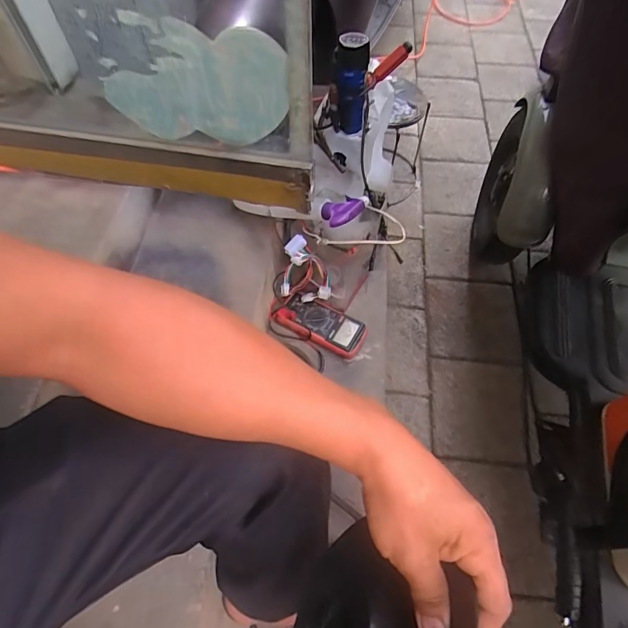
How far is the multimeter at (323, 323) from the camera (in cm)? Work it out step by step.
Endpoints: (273, 303), (362, 345)
Actual size ≈ 20.6 cm
Size in the image = sqrt((362 - 273)^2 + (345 - 303)^2) = 98 px
Focal length ≈ 420 px
Distance = focal length * actual size / size in the image = 420 * 20.6 / 98 = 88.3 cm
